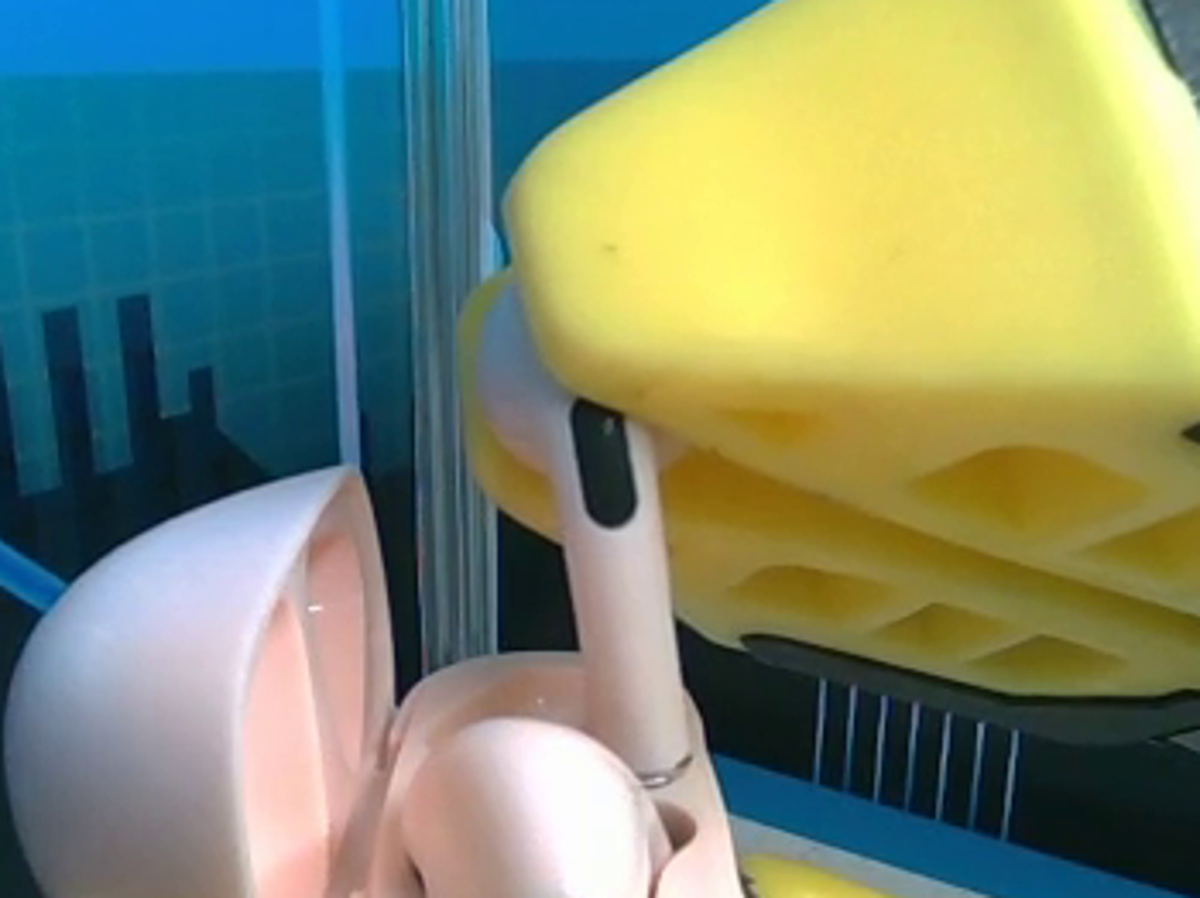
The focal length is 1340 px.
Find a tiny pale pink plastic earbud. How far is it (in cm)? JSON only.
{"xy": [533, 841], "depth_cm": 6.1}
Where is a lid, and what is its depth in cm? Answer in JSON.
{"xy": [200, 707], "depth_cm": 5.9}
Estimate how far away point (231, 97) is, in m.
0.697
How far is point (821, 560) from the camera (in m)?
0.090
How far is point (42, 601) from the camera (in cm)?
64.4
